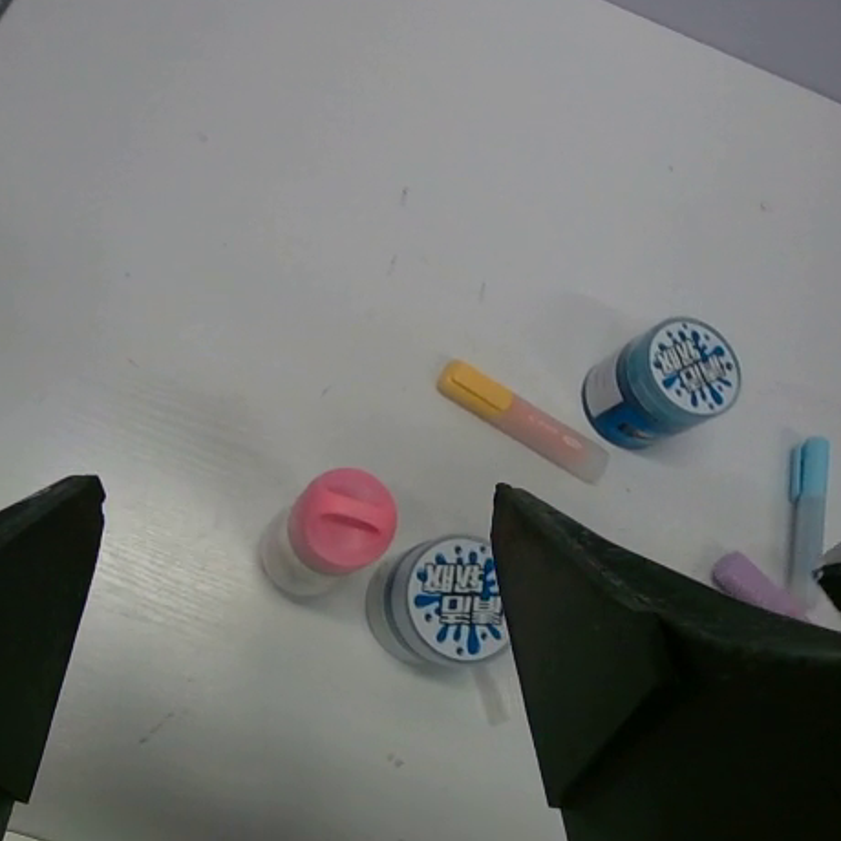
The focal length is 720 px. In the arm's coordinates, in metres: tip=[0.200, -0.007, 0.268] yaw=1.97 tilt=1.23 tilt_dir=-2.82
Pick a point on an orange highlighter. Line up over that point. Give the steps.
Orange highlighter: pixel (465, 384)
Where the gripper would land: (210, 605)
Offset right in the picture ≈ 0.146 m
Offset up in the picture ≈ 0.135 m
Picture right, in the arm's axes = (cos(yaw), sin(yaw)) = (cos(1.97), sin(1.97)) = (-0.389, 0.921)
Picture up, in the arm's axes = (-sin(yaw), cos(yaw)) = (-0.921, -0.389)
Move = offset right × picture right + offset up × picture up = 0.146 × (-0.389, 0.921) + 0.135 × (-0.921, -0.389) = (-0.181, 0.082) m
Target = tip + move = (0.200, -0.007) + (-0.181, 0.082) = (0.019, 0.075) m
Distance to move = √((-0.181)² + 0.082²) = 0.199 m
Lined up to begin with (within 0.02 m)? 0.199 ≥ 0.02, so no
